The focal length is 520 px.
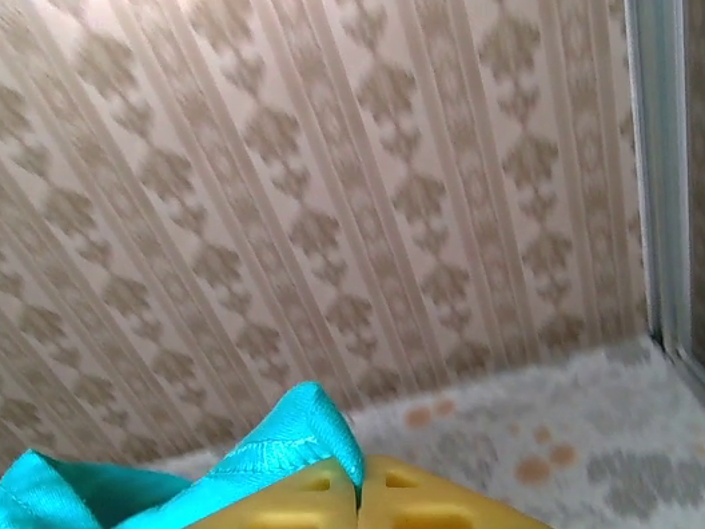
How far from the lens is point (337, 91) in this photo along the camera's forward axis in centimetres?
59.5

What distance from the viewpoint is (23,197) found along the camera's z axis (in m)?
0.65

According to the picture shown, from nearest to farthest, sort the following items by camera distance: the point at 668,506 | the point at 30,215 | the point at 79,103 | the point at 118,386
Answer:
1. the point at 668,506
2. the point at 79,103
3. the point at 30,215
4. the point at 118,386

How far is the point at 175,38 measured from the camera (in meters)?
0.56

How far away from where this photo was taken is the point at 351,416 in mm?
791

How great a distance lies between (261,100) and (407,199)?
21.2 centimetres

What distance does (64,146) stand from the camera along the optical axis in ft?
2.03

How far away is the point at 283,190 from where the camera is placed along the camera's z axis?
65.1 cm

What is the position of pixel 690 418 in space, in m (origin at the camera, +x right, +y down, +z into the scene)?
(0.395, 0.180, 0.598)

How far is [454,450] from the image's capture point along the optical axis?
2.206 ft

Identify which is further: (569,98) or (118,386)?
(118,386)

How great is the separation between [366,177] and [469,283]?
8.29 inches

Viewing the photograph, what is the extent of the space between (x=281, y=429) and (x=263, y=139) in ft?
1.82

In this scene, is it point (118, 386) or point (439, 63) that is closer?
point (439, 63)

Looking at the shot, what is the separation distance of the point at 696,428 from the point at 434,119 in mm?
465

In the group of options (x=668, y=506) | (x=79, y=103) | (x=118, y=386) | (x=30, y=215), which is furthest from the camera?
(x=118, y=386)

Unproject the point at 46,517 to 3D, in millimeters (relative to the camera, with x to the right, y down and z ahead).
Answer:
(-79, 65, 130)

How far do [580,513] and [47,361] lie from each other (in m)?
0.75

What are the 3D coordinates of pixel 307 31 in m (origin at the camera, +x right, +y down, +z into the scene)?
(-0.048, -0.249, 0.565)

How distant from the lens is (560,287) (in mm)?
727

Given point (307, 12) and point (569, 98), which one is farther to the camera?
point (569, 98)

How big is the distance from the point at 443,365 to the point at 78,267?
53.7cm

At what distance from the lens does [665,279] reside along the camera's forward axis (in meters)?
0.69
